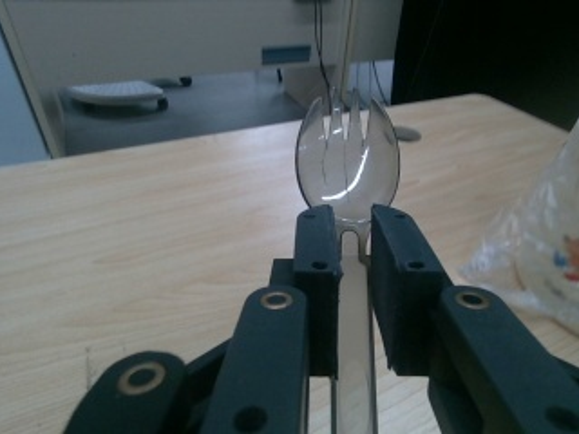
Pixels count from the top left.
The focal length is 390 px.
Compare the spot at (297, 66) with the spot at (147, 55): which one is closer to the camera?
[A] the spot at (297, 66)
[B] the spot at (147, 55)
Answer: [B]
Compare the spot at (87, 161) with the spot at (185, 24): which one is closer to the camera?
[A] the spot at (185, 24)
[B] the spot at (87, 161)
Answer: [B]
Compare the spot at (129, 24) with the spot at (277, 308): which one is closer to the camera?
[A] the spot at (129, 24)
[B] the spot at (277, 308)
Answer: [B]
Depth reading at the spot at (294, 362)?
[A] 3 cm
[B] 10 cm
[C] 5 cm
Answer: [C]
